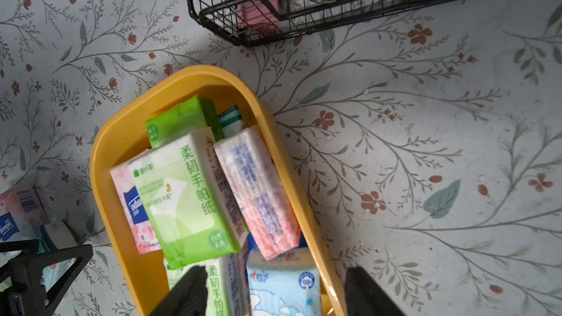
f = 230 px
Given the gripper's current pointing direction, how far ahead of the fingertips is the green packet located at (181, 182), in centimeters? approximately 7.0 cm
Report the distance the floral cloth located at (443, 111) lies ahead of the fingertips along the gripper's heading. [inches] approximately 4.2 in
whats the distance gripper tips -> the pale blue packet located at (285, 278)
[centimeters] approximately 7.1 cm
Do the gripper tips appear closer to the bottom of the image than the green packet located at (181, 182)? yes
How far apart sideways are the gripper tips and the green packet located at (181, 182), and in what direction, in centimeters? 6.9 cm left
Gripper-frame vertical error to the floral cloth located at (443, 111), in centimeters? 3.2 cm up
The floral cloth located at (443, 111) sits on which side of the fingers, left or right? right
